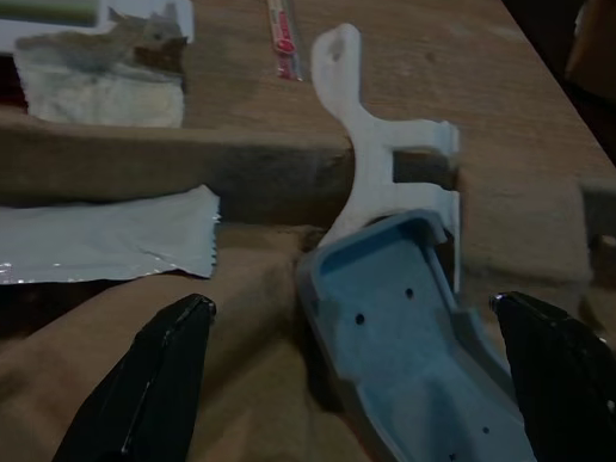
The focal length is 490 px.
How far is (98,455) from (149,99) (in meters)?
0.17

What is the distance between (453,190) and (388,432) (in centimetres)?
8.5

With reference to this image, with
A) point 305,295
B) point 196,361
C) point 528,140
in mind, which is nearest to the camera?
point 196,361

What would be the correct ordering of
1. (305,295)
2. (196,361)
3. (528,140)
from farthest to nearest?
(528,140) → (305,295) → (196,361)

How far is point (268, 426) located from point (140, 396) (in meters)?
0.06

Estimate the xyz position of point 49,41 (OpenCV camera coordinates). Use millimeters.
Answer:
(-101, -74, 189)

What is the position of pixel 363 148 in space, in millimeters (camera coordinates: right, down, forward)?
(19, -27, 162)

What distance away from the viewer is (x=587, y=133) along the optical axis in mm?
279

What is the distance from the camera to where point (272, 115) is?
0.733 feet

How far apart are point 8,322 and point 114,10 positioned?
0.13m

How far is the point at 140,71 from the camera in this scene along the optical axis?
8.20 inches

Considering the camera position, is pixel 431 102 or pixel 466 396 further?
pixel 431 102

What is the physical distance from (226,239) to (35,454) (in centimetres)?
8.4

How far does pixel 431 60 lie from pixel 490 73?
3.8 centimetres

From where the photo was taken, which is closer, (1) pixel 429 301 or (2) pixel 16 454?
(2) pixel 16 454

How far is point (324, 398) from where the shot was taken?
136mm

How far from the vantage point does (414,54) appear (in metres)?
0.30

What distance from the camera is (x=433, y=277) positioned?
15.6 cm

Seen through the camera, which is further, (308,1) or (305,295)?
(308,1)

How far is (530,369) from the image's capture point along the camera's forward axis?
0.292 ft

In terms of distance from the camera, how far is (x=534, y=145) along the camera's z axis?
0.25m

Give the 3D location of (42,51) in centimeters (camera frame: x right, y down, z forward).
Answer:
(-10.4, -7.0, 18.9)

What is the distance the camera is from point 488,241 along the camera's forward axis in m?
0.16
